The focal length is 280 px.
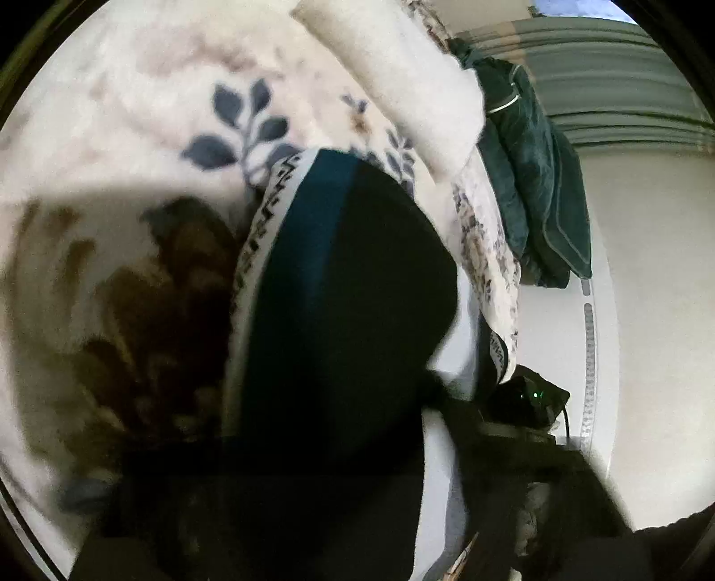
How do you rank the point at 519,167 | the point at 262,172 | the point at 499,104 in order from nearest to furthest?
the point at 262,172
the point at 499,104
the point at 519,167

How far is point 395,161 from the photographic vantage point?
0.703ft

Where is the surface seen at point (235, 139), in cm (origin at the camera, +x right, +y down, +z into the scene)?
(-5.6, -7.5, 10.1)

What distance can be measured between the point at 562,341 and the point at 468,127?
797 millimetres

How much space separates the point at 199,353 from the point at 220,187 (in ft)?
0.22

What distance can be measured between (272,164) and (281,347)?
9.6 cm

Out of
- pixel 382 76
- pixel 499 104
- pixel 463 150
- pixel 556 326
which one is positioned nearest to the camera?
pixel 382 76

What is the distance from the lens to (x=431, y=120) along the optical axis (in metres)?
0.22

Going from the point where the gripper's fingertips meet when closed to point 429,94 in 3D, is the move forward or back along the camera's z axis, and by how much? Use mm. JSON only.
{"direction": "forward", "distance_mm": 75}

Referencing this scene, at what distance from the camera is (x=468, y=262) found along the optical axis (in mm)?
365

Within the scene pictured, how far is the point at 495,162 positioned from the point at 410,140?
1.372 ft

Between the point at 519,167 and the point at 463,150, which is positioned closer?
the point at 463,150

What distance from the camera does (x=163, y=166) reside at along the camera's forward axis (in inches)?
2.98

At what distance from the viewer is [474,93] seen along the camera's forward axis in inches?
9.78

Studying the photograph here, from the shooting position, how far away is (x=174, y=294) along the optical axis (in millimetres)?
82

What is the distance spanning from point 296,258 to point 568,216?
86.1cm

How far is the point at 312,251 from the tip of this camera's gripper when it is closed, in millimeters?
73

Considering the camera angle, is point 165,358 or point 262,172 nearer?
point 165,358

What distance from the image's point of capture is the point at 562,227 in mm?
602

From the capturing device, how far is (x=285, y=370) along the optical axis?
0.07 meters

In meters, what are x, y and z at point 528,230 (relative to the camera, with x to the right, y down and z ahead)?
(0.490, -0.202, 0.653)

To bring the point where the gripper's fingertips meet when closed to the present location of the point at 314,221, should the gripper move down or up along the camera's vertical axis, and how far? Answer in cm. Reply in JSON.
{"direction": "up", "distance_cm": 5.9}

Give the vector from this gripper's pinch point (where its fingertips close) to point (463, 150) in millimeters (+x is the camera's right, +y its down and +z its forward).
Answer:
(117, -200, 122)

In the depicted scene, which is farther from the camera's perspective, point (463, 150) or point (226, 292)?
point (463, 150)

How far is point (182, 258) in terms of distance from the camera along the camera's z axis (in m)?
0.09

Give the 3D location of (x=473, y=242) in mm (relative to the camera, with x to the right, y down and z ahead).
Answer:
(177, -89, 386)

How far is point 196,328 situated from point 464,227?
1.187ft
